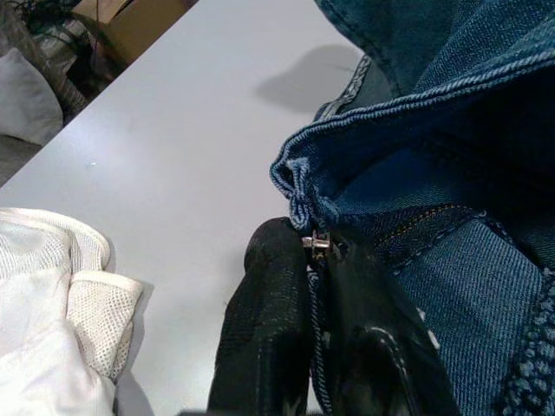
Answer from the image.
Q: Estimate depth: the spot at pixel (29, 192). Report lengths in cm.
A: 35.1 cm
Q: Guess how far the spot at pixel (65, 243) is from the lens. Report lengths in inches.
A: 10.7 in
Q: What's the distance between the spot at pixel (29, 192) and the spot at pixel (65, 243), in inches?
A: 4.9 in
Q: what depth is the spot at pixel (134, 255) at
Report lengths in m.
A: 0.256 m
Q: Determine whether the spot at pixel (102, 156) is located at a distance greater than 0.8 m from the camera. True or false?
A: false
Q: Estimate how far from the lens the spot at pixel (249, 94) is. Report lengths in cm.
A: 30.3 cm
